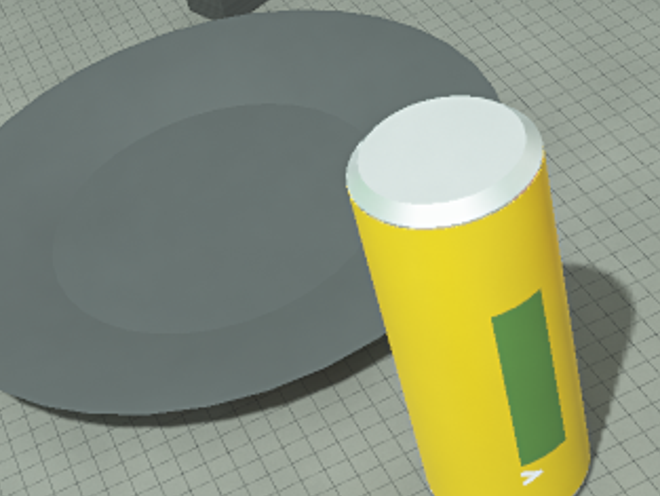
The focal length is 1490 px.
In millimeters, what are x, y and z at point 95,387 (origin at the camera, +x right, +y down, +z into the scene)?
(-85, 50, 533)

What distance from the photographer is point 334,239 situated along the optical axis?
582 mm

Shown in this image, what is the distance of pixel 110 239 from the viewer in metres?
0.61

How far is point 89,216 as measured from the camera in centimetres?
62.8

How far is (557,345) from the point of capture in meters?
0.42

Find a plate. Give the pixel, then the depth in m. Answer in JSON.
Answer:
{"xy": [180, 214], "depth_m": 0.615}

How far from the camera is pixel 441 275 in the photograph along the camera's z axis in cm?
39.2

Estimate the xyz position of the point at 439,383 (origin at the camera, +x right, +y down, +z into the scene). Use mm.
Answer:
(31, 38, 423)

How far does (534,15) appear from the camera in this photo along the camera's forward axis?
2.201 ft

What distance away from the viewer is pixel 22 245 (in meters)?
0.62

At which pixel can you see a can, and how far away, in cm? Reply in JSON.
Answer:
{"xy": [475, 304], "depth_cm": 39.9}

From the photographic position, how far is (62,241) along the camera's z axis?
0.62 metres
